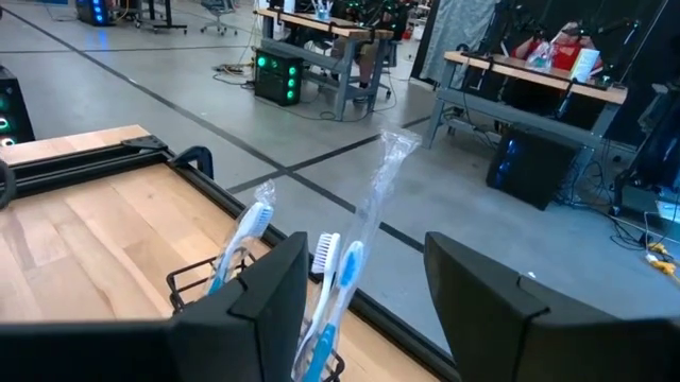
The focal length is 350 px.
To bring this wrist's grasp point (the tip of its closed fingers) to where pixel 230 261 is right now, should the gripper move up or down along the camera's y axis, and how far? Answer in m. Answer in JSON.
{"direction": "down", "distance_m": 0.040}

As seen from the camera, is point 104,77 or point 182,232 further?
point 104,77

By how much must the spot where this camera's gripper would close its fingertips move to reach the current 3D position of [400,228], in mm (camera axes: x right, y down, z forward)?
(350, 220, 1911)

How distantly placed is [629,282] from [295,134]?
2447mm

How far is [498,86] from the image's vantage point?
2.867m

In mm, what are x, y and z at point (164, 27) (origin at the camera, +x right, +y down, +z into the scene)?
(-2839, -2625, 5575)

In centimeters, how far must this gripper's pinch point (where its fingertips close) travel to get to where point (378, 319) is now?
30.9

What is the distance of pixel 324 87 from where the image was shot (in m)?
4.125

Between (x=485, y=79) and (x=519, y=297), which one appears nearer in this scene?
(x=519, y=297)

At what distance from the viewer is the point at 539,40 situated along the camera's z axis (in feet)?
9.325

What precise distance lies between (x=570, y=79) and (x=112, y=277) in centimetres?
276.7

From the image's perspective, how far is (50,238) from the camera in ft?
1.441

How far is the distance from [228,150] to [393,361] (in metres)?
2.368

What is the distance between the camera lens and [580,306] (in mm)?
63

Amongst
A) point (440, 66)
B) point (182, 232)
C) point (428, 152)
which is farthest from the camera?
point (440, 66)

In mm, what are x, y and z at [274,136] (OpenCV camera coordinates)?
(-529, -429, 2866)

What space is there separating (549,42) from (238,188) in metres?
2.677

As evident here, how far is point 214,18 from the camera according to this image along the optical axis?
6.351m

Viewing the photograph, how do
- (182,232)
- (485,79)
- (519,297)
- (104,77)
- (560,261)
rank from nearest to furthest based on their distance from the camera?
(519,297)
(182,232)
(560,261)
(485,79)
(104,77)

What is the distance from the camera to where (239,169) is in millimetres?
2318

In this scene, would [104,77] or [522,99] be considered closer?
[522,99]

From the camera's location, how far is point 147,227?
48.4cm

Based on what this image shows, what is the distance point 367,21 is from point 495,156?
1868mm

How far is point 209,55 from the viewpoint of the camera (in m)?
4.841

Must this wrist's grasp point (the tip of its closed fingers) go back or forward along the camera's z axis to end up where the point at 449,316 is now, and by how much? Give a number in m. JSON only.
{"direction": "back", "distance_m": 0.020}

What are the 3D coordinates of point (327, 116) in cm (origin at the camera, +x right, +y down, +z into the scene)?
(-10.6, -72.1, 346.5)

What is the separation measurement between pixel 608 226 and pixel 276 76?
10.013 feet
